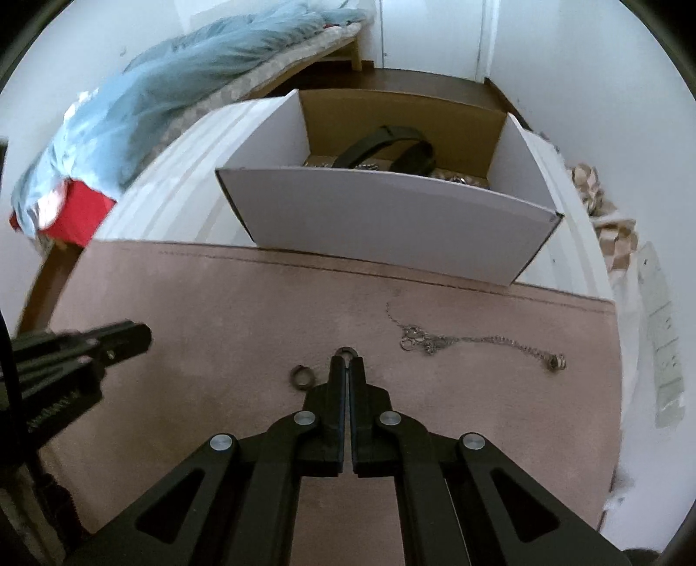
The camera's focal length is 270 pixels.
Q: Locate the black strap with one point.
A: column 392, row 142
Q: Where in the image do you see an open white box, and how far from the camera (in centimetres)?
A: column 392, row 222, 13 centimetres
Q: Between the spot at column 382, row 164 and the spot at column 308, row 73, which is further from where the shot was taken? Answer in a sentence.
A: When the spot at column 308, row 73 and the spot at column 382, row 164 are compared by camera distance, the farther is the spot at column 308, row 73.
